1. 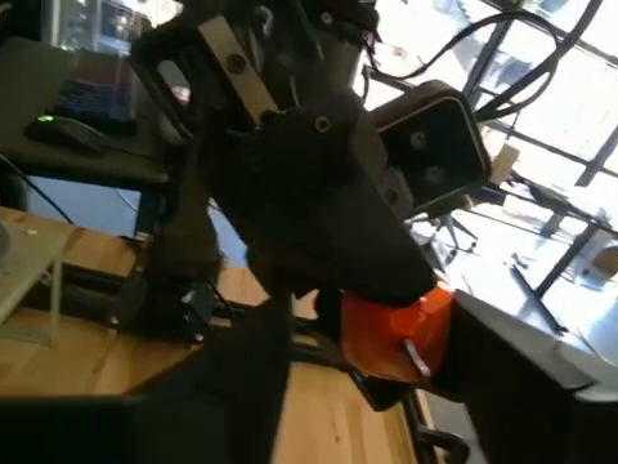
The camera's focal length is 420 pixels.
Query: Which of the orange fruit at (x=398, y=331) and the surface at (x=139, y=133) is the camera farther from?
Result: surface at (x=139, y=133)
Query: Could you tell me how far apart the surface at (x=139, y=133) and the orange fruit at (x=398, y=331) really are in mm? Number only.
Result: 883
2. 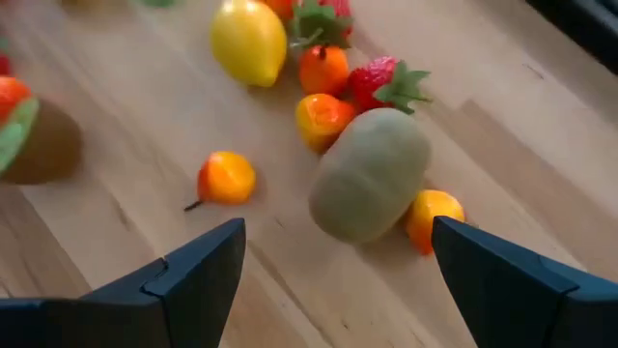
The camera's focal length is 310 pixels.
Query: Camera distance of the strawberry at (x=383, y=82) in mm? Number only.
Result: 167
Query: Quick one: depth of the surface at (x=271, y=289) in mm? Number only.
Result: 182
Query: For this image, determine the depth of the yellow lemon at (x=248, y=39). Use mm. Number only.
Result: 169
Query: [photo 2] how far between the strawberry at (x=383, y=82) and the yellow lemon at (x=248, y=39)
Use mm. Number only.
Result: 77
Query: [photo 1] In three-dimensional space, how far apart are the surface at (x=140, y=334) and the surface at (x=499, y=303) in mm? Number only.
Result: 2743
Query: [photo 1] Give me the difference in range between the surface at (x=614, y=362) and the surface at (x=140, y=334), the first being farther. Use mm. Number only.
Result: 2046
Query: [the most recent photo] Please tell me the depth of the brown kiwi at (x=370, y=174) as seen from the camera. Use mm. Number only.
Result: 148
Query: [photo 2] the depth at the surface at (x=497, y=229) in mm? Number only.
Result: 178
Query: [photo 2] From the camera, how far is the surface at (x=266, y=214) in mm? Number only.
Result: 189
